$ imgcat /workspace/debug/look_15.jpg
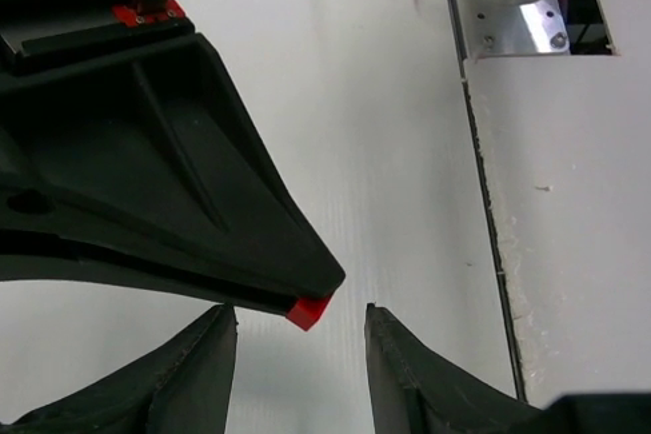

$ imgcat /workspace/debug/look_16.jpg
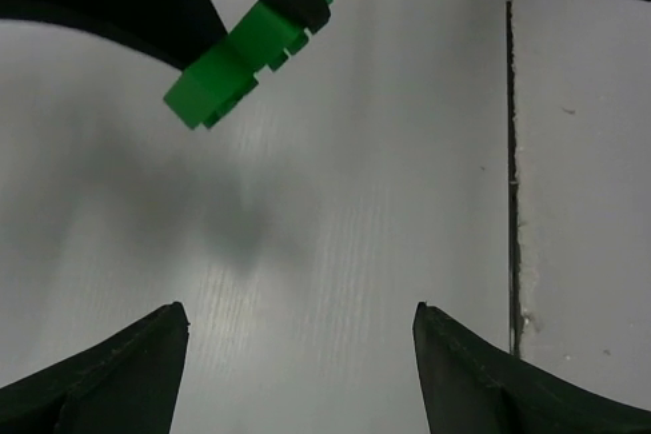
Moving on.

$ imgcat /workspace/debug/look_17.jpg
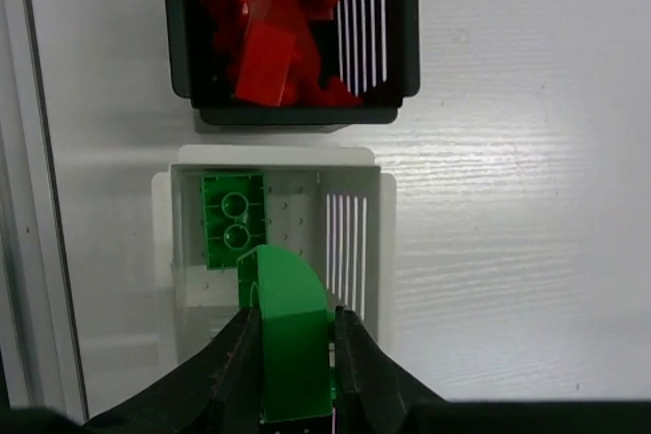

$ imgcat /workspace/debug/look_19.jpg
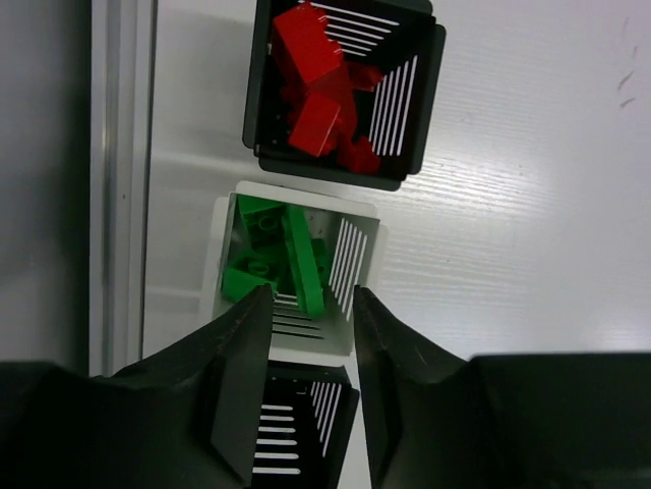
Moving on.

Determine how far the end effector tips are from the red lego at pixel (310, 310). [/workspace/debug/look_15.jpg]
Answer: 0.5 centimeters
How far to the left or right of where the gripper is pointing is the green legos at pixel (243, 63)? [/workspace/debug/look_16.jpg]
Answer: 2.6 centimeters to the left
